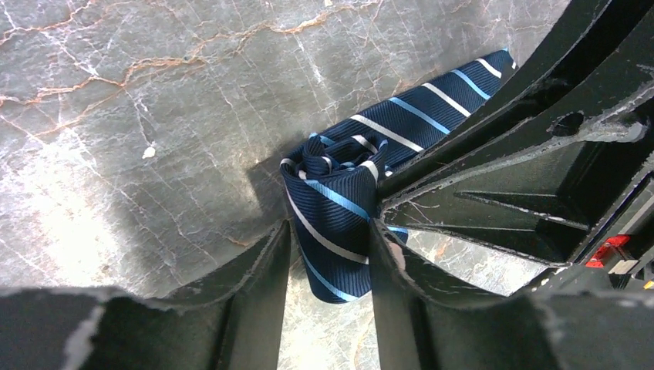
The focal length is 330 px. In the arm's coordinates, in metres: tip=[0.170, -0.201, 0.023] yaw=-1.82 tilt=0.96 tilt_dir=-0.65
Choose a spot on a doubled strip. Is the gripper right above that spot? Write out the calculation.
Doubled strip: pixel (357, 117)
Where the gripper would land: (327, 227)
Offset right in the image ≈ 0.025 m
Offset up in the image ≈ 0.053 m
Image right, in the arm's axes = (cos(yaw), sin(yaw)) = (cos(-1.82), sin(-1.82)) = (-0.247, -0.969)
Image up, in the arm's axes = (-sin(yaw), cos(yaw)) = (0.969, -0.247)
Move = offset right × image right + offset up × image up = 0.025 × (-0.247, -0.969) + 0.053 × (0.969, -0.247) = (0.045, -0.037) m
Goal = tip + move = (0.170, -0.201) + (0.045, -0.037) = (0.215, -0.238) m
Length of the move = √(0.045² + (-0.037)²) = 0.058 m
Lined up (within 0.02 m)? 0.058 ≥ 0.02, so no
